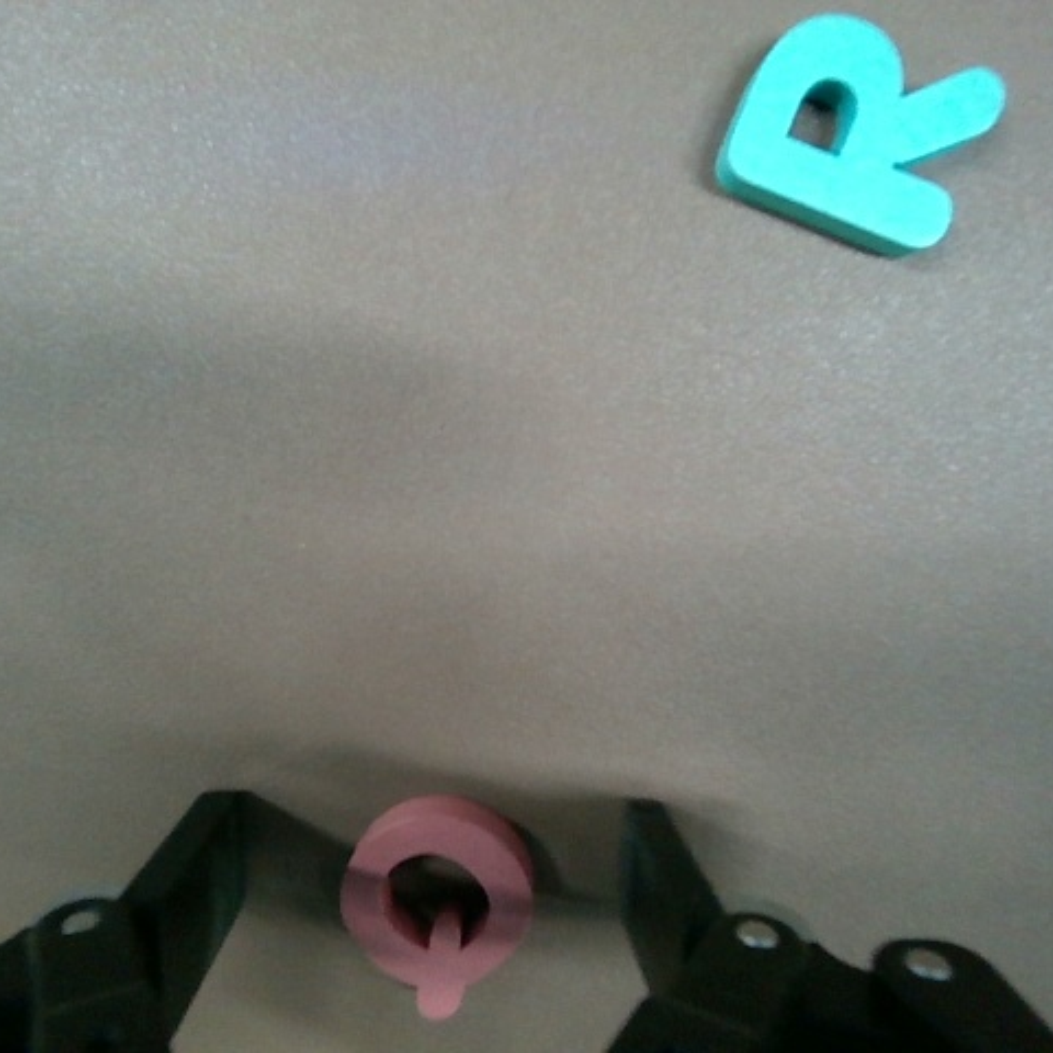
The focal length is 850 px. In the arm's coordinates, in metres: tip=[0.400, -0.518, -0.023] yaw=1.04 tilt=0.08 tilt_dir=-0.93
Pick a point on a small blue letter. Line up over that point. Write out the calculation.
Small blue letter: at (854, 191)
Going straight down, the gripper lands at: (433, 857)
Gap right in the picture ≈ 0.065 m
Gap up in the picture ≈ 0.116 m
Picture right, in the arm's axes = (cos(yaw), sin(yaw)) = (cos(1.04), sin(1.04)) = (0.506, 0.862)
Picture up, in the arm's axes = (-sin(yaw), cos(yaw)) = (-0.862, 0.506)
Move = gap right × picture right + gap up × picture up = 0.065 × (0.506, 0.862) + 0.116 × (-0.862, 0.506) = (-0.067, 0.115) m
Goal = tip + move = (0.400, -0.518) + (-0.067, 0.115) = (0.333, -0.403) m
Distance to move = √((-0.067)² + 0.115²) = 0.133 m
Already lined up (within 0.02 m)? 0.133 ≥ 0.02, so no
